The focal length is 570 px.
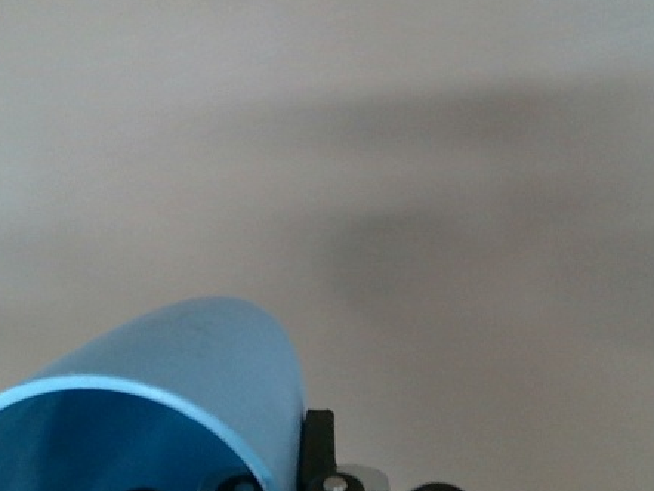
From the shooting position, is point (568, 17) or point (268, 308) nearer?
point (568, 17)

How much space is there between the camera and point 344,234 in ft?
1.21

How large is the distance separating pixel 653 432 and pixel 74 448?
295 millimetres

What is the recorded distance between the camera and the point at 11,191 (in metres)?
0.52

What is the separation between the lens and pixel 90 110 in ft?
1.46

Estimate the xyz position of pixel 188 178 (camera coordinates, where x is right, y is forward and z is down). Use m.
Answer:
(-0.100, 0.417, -0.049)

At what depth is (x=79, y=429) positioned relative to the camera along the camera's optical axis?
169 mm

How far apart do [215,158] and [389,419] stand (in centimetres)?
21.7

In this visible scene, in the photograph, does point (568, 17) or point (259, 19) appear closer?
point (568, 17)

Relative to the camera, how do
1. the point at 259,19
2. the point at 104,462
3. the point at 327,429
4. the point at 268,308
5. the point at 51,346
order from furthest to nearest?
the point at 51,346
the point at 268,308
the point at 259,19
the point at 104,462
the point at 327,429

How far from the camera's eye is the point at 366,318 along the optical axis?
1.247 feet

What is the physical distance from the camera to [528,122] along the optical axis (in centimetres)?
29.5

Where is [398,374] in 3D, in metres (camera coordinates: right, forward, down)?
(0.048, 0.381, 0.086)

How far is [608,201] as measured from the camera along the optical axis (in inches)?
11.36

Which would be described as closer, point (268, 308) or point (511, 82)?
point (511, 82)

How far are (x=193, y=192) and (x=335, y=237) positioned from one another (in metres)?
0.12

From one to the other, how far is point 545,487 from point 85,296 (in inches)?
15.80

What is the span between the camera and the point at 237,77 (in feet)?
1.22

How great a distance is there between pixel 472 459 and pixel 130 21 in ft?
1.24

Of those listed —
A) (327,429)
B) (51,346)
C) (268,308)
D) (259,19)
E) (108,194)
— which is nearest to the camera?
(327,429)

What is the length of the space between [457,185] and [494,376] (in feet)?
0.39

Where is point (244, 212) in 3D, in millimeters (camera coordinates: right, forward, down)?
(-57, 402, -23)

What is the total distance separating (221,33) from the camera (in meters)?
0.37
